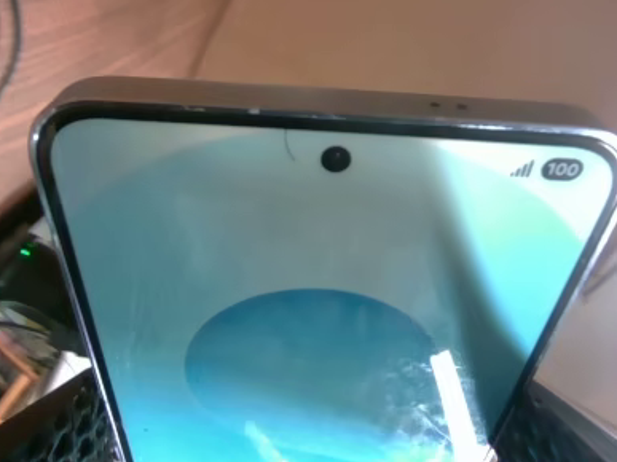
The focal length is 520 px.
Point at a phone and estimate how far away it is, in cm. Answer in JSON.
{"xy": [330, 242], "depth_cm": 6.9}
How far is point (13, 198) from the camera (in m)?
0.448
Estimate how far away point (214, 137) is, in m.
0.061
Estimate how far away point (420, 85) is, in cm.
82.6
